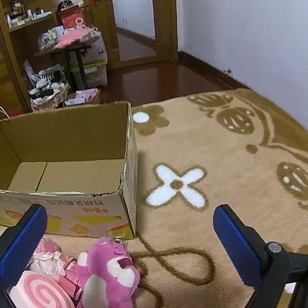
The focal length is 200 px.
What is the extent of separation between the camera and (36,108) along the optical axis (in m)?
1.067

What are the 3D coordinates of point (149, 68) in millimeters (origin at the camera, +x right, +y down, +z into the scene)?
(-35, -859, 1860)

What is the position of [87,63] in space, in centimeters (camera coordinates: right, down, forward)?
(-48.6, -68.0, 130.9)

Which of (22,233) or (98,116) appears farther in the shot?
(98,116)

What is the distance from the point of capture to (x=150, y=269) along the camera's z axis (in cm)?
20.3

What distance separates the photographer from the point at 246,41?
113.8 cm

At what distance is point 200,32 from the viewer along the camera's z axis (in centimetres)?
156.3

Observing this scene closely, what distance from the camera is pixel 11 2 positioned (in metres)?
0.761

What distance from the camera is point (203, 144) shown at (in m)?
0.343

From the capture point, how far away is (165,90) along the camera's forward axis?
151.0cm

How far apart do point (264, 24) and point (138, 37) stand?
4.138 feet

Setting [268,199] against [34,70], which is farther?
[34,70]

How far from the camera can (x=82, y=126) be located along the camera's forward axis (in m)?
0.275

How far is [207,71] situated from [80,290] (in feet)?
6.168

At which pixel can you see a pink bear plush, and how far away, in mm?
(111, 285), 154 mm

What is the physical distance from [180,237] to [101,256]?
0.101 m

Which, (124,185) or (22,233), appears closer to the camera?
(22,233)

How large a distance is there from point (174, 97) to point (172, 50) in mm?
868
